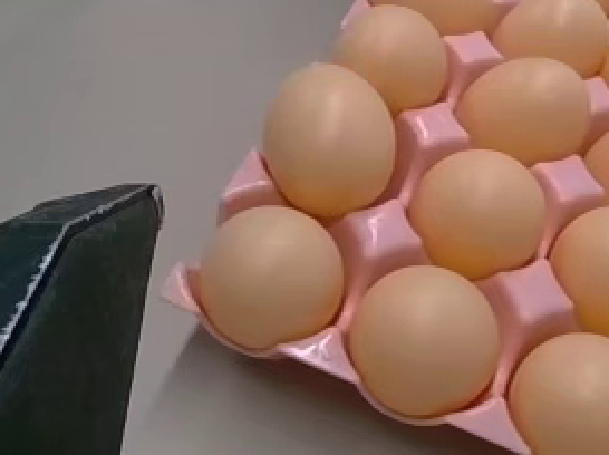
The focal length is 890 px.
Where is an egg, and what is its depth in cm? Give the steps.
Location: (422, 337)
Edges: (400, 270), (447, 412)
Size in the image = sqrt((447 - 400)**2 + (412 - 270)**2) = 150 px
True size ~ 3.8 cm
Distance from the camera = focal length * true size / size in the image = 890 * 3.8 / 150 = 22.5 cm
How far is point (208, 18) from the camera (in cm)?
36.1
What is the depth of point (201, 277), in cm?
23.3
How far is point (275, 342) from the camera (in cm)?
22.9
